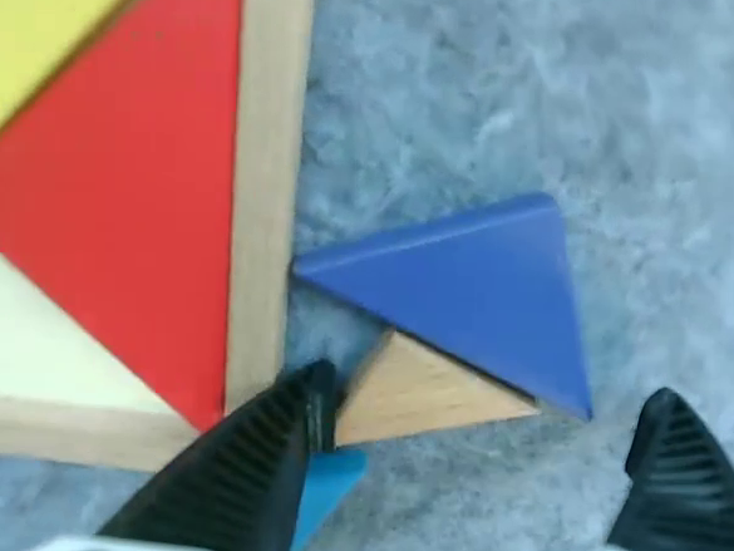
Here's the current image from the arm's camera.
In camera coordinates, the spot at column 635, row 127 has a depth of 97 millimetres.
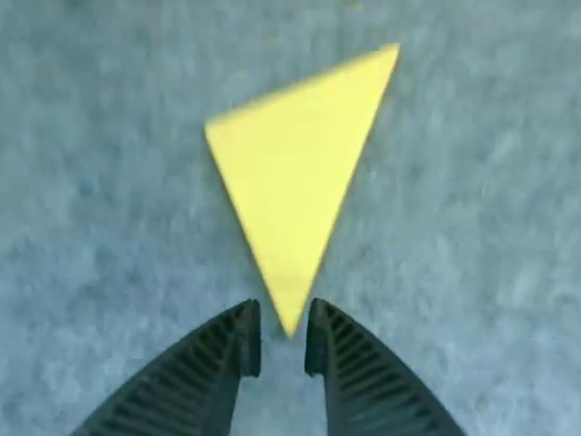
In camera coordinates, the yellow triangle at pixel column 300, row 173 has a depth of 155 millimetres.
